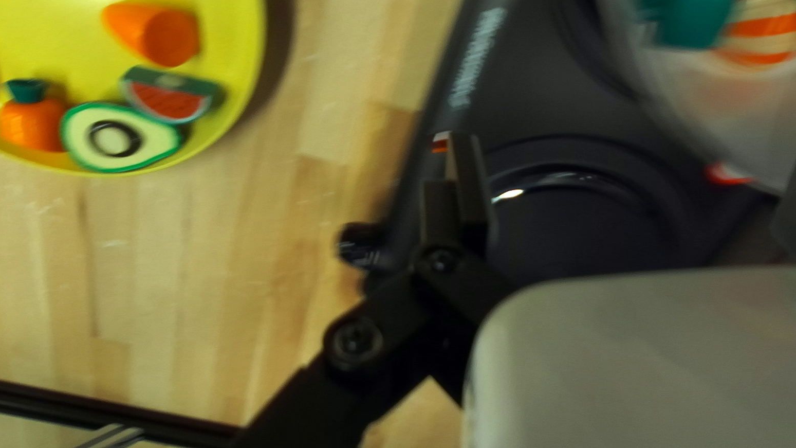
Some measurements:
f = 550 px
Width of the watermelon slice at 171,97 please. [inches] Digits only.

1.2

Looking at this picture, how long is the watermelon slice at 171,97? [inches] Digits only.

2.1

Tell me how far into the scene the orange toy vegetable at 31,113 sits, measured from the camera. [inches] Digits only.

12.9

